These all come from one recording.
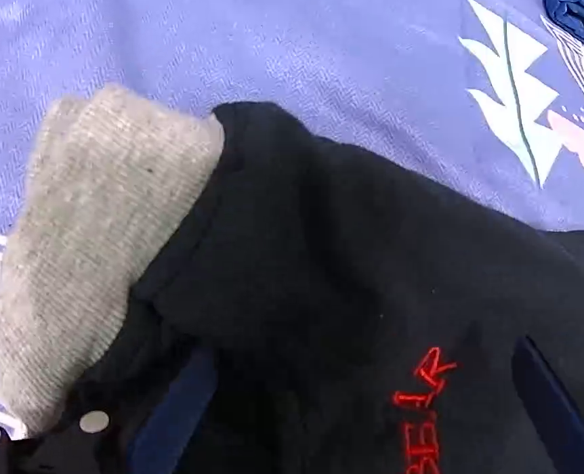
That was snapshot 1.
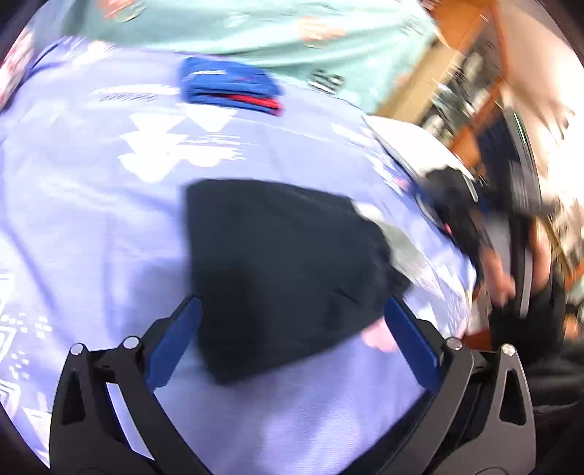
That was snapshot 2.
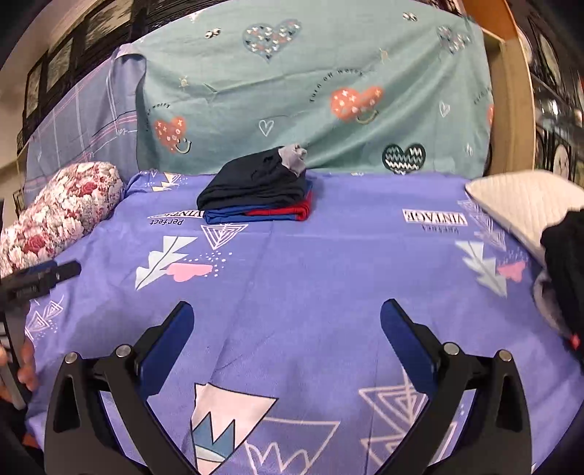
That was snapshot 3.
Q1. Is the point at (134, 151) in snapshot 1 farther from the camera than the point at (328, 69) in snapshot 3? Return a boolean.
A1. False

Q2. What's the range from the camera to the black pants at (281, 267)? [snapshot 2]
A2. 0.20 meters.

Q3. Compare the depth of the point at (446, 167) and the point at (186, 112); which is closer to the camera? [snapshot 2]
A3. The point at (186, 112).

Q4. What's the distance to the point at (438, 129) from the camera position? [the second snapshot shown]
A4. 1.37 meters.

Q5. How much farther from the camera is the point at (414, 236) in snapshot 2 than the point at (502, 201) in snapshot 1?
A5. 0.26 meters.

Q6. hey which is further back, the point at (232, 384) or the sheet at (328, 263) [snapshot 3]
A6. The sheet at (328, 263).

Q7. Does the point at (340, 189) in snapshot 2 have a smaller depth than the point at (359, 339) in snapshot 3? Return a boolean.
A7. False

